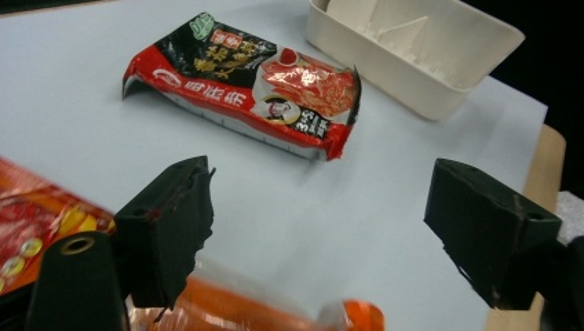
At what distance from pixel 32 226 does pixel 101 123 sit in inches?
3.95

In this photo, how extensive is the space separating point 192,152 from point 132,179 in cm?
4.8

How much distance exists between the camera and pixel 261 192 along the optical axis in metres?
0.231

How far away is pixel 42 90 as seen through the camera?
24.6 centimetres

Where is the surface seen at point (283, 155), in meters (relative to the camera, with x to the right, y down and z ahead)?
(-0.007, -0.009, 0.261)

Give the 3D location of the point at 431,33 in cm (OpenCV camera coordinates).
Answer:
(19.5, -18.1, 40.8)

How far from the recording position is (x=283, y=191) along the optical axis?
0.236 metres

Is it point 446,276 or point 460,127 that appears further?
point 460,127

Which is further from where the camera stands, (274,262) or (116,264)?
(274,262)

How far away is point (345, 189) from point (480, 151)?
19.3 centimetres

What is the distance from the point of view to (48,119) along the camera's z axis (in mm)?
229

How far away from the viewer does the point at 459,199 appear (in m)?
0.080

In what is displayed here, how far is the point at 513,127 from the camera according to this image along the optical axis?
0.387m

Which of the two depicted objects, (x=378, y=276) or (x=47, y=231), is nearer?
(x=47, y=231)

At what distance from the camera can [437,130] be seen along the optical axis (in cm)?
34.4

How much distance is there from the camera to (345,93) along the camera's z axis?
0.951 ft

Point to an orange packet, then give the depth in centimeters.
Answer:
(234, 313), 16.1 centimeters

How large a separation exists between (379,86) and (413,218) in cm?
18.2
